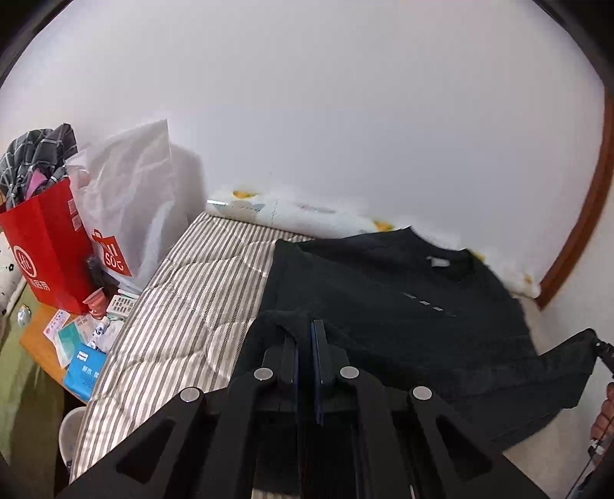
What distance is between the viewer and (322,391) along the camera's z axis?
7.2 centimetres

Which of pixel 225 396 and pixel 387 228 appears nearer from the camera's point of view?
pixel 225 396

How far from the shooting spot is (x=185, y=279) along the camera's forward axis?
270 mm

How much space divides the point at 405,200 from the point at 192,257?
1.207 ft

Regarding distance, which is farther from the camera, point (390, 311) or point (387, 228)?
point (387, 228)

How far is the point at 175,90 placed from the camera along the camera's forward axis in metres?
0.28

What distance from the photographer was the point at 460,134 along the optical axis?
0.31 metres

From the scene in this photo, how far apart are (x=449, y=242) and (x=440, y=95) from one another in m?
0.30

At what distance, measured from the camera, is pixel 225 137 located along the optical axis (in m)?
0.35

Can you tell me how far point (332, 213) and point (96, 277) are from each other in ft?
1.57

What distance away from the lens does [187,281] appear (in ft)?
0.88

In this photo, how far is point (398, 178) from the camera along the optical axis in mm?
375

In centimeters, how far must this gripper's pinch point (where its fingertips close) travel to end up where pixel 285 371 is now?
5.0

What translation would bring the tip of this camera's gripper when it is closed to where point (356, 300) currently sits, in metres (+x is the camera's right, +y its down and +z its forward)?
(0.067, 0.009, 0.161)

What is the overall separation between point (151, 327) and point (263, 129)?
1.075 feet

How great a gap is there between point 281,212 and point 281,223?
1.7cm

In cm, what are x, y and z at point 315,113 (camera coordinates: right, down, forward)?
(2.0, -23.8, 31.9)

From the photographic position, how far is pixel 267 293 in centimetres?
26.8

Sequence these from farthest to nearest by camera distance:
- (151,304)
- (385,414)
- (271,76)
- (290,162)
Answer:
(290,162) → (271,76) → (151,304) → (385,414)

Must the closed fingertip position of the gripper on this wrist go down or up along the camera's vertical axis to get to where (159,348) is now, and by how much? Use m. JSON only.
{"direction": "down", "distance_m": 0.047}

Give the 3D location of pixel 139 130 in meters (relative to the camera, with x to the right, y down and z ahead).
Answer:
(-0.238, -0.197, 0.246)

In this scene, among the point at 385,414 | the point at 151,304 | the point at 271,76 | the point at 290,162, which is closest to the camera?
the point at 385,414

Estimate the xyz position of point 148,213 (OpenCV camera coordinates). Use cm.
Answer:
(-25.1, -8.4, 32.5)

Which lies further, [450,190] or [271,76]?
[450,190]

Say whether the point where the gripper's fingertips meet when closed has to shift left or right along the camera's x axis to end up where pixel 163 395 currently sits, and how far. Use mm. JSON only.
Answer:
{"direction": "left", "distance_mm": 123}

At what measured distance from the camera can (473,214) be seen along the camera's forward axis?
0.40 m

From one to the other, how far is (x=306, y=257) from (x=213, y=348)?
16.9cm
